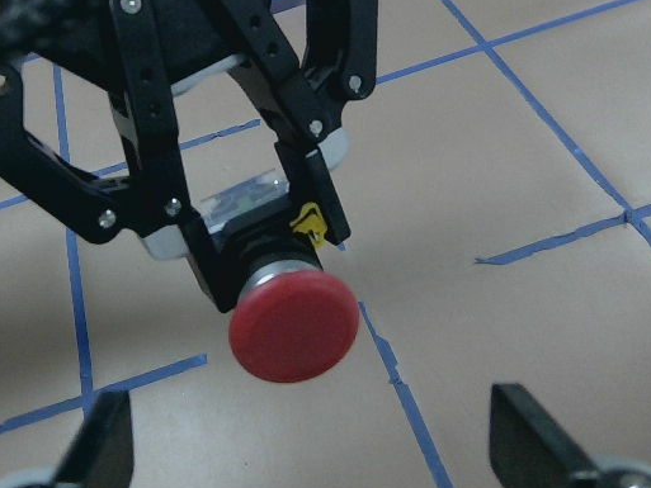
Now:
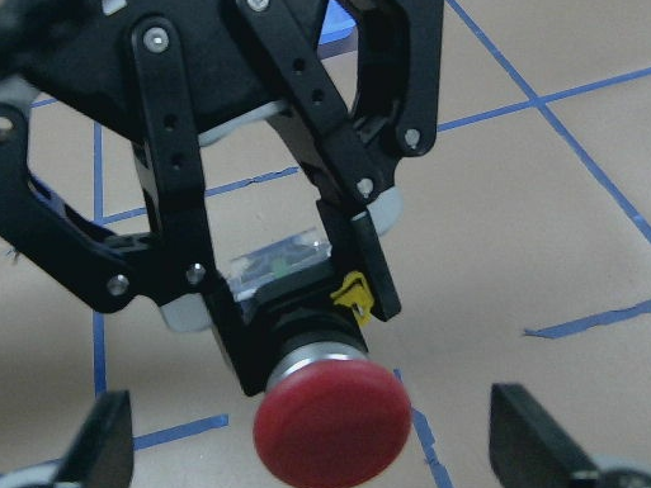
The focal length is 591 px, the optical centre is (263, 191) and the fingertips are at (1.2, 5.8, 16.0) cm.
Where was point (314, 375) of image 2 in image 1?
[277, 285]
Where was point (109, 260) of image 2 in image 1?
[99, 197]
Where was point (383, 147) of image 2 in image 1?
[331, 92]
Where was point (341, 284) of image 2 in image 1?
[299, 214]
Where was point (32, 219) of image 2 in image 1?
[30, 164]
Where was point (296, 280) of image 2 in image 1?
[259, 213]
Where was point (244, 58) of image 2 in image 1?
[206, 17]
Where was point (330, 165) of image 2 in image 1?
[285, 109]
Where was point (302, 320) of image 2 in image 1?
[266, 244]
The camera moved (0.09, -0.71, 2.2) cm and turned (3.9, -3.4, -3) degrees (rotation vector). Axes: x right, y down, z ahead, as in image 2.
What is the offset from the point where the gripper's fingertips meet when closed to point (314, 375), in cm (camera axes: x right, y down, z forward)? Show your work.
Same point in image 1: (277, 285)
Lens distortion: small
Corrected for the turn = (277, 285) rotated by (-3.9, 3.4, 3) degrees = (307, 329)
Disparity in y = 329 - 375 = -46 px
Pixels from centre = 329 - 191 = 138 px
Depth = (focal length · move down - pixels from centre · move ahead) / disparity = (591 · (-0.71) - 138 · 2.2) / (-46) = (-419.61 - 303.6) / (-46) = -723.21 / (-46) = 15.7 cm
Right of the camera = (x - centre x) · depth / focal length = (314 - 263) · 15.7 / 591 = 1.4 cm
Down from the camera = (y - centre y) · depth / focal length = (375 - 191) · 15.7 / 591 = 4.9 cm
Offset = (right, down, depth) - fingertips = (1.4, 4.9, 15.7) - (1.2, 5.8, 16.0) = (0.2, -0.9, -0.3) cm
Between the fingers? yes
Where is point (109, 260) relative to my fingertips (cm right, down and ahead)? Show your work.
Same point in image 1: (99, 197)
Lens distortion: small
Corrected for the turn = (99, 197) rotated by (-3.9, 3.4, 3) degrees = (135, 229)
Disparity in y = 229 - 260 = -31 px
Pixels from centre = 229 - 191 = 38 px
Depth = (focal length · move down - pixels from centre · move ahead) / disparity = (591 · (-0.71) - 38 · 2.2) / (-31) = (-419.61 - 83.6) / (-31) = -503.21 / (-31) = 16.2 cm
Right of the camera = (x - centre x) · depth / focal length = (109 - 263) · 16.2 / 591 = -4.2 cm
Down from the camera = (y - centre y) · depth / focal length = (260 - 191) · 16.2 / 591 = 1.9 cm
Offset = (right, down, depth) - fingertips = (-4.2, 1.9, 16.2) - (1.2, 5.8, 16.0) = (-5.4, -3.9, 0.2) cm
Between the fingers? no
